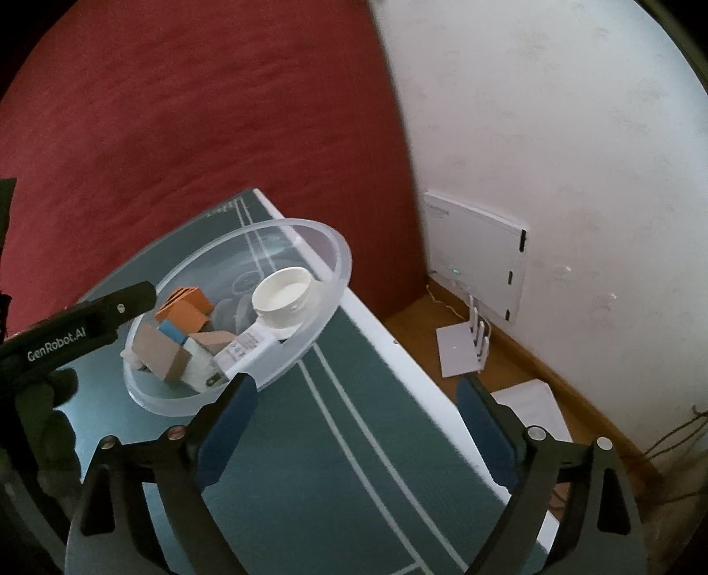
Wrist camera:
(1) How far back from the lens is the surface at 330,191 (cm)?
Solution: 78
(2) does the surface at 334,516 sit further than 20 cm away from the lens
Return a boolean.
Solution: false
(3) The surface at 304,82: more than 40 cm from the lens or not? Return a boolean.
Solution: true
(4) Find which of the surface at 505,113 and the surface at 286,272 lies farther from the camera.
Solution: surface at 505,113
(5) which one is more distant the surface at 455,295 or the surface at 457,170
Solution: surface at 455,295
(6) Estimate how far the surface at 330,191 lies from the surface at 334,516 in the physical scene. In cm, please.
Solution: 80
